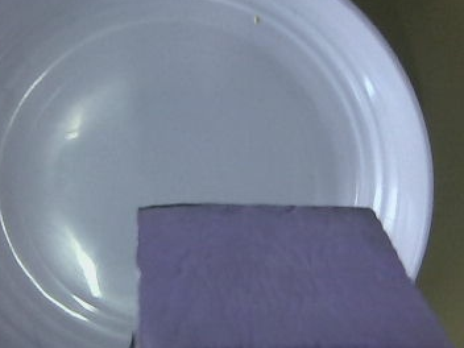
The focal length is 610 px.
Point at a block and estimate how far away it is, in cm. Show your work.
Location: (285, 331)
Endpoints: (137, 330), (443, 330)
Apparent size = 443 - 137 = 306 px
True size ≈ 6.1 cm
Depth = focal length × true size / apparent size = 610 × 6.1 / 306 = 12.2 cm
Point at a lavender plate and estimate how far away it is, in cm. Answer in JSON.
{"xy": [29, 168], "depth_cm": 24.0}
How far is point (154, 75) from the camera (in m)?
0.237
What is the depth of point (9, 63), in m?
0.222
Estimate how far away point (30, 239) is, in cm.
24.7
